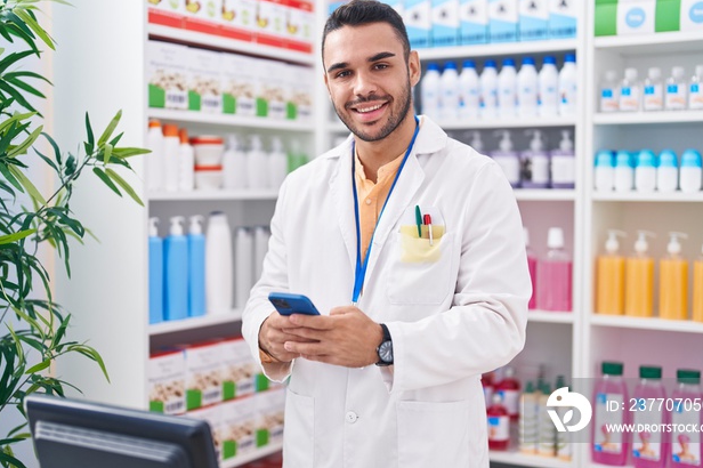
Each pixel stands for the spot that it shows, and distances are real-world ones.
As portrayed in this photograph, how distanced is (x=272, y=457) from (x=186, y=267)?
110cm

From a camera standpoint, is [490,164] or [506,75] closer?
[490,164]

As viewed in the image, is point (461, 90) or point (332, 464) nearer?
point (332, 464)

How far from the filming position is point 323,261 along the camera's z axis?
2184 millimetres

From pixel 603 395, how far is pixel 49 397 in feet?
8.11

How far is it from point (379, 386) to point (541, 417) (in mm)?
1591

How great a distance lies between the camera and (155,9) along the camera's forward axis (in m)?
3.06

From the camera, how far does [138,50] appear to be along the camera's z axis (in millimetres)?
2959

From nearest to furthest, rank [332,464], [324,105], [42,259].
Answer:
[332,464] → [42,259] → [324,105]

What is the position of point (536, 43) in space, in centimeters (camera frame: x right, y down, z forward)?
(70, -72, 339)

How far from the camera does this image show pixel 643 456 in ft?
10.6

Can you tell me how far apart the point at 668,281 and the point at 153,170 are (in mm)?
1870

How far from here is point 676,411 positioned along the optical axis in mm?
3200

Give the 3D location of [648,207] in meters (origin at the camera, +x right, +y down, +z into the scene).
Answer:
(1.18, -0.11, 3.55)

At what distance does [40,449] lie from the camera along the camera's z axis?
126 centimetres

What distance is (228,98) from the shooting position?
3.41 metres

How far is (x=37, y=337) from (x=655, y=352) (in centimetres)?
234

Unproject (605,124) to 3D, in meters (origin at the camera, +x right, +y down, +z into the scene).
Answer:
(0.96, -0.41, 3.39)

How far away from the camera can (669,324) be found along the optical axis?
3.17 meters

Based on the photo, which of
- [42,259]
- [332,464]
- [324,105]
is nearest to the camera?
[332,464]

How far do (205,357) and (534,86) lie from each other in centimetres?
162

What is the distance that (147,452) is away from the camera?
1155mm

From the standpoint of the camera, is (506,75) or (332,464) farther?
(506,75)
